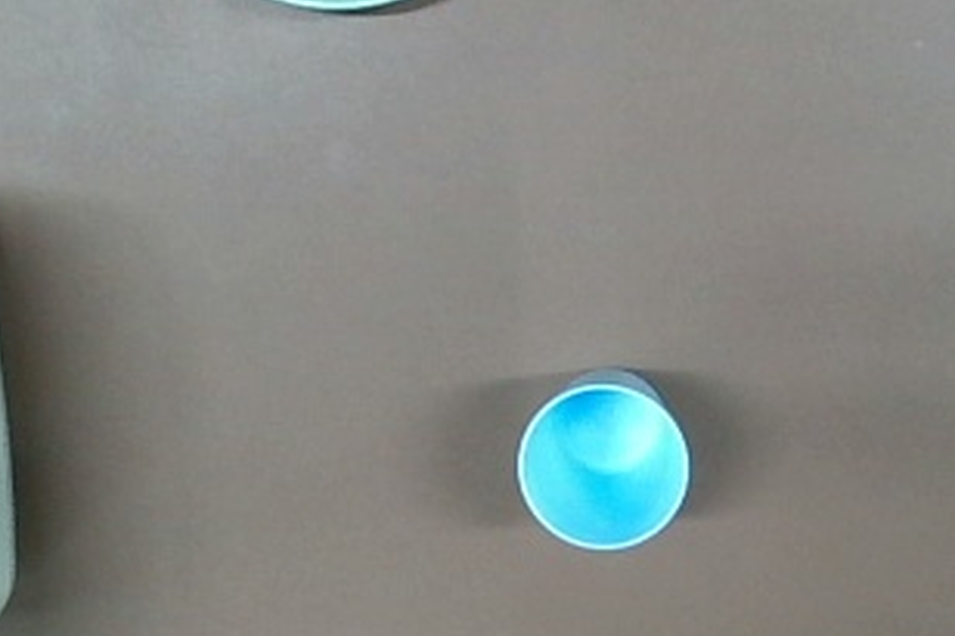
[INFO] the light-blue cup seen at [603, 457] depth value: 61.5 cm
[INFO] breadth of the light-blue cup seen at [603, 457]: 8.3 cm
